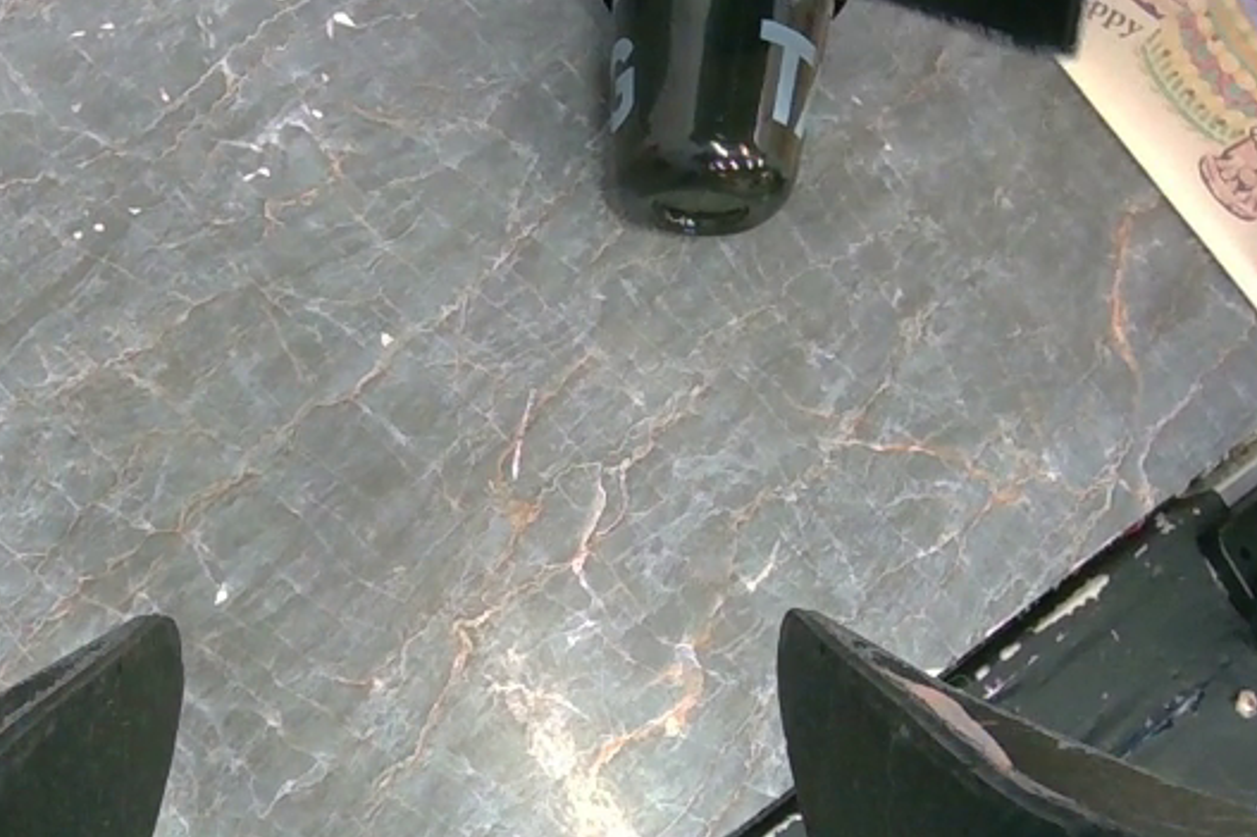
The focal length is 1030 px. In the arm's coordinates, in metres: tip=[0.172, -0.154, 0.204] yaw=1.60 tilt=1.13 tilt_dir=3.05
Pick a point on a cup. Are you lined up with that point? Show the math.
Cup: pixel (721, 36)
Going straight down, the gripper lands at: (333, 701)
Error right in the picture: about 0.114 m
Error up in the picture: about 0.213 m
Picture right, in the arm's axes = (cos(yaw), sin(yaw)) = (cos(1.60), sin(1.60)) = (-0.029, 1.000)
Picture up, in the arm's axes = (-sin(yaw), cos(yaw)) = (-1.000, -0.029)
Move = error right * picture right + error up * picture up = 0.114 * (-0.029, 1.000) + 0.213 * (-1.000, -0.029) = (-0.216, 0.108) m
Target = tip + move = (0.172, -0.154) + (-0.216, 0.108) = (-0.044, -0.046) m
Distance to move = sqrt((-0.216)^2 + 0.108^2) = 0.241 m
Lined up (within 0.02 m)? 0.241 >= 0.02, so no
